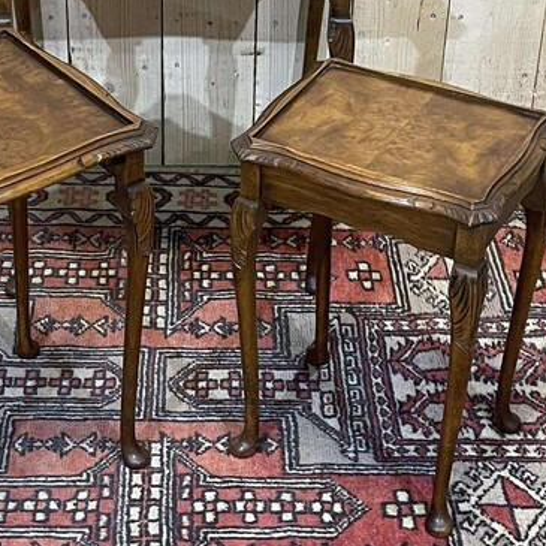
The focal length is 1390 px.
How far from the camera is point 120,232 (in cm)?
311

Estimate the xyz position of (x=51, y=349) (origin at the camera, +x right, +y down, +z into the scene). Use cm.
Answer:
(-44, 15, 277)

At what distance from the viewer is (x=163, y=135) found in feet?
10.8

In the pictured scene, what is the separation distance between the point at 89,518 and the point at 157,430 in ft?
0.82

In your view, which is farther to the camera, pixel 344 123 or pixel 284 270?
pixel 284 270

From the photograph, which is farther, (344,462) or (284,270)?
(284,270)

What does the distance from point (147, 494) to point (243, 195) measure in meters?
0.57

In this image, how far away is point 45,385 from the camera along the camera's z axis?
2683mm

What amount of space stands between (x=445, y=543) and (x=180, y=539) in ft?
1.47

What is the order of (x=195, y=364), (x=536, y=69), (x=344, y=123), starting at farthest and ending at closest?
1. (x=536, y=69)
2. (x=195, y=364)
3. (x=344, y=123)

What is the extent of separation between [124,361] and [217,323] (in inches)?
18.8

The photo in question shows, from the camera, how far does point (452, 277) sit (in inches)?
85.1

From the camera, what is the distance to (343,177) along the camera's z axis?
218 cm

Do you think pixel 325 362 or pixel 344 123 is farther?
pixel 325 362

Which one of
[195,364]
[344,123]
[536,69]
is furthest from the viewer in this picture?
[536,69]

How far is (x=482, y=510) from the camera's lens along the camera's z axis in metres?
2.49

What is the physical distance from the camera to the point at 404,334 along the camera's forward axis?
9.38ft

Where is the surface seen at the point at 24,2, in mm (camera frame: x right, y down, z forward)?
(-479, -523, 2643)

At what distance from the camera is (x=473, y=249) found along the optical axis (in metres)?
2.13

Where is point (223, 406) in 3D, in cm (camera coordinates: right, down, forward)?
(-9, 25, 266)

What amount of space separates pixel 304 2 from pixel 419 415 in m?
1.00

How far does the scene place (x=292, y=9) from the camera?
123 inches

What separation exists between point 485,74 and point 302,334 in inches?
32.6
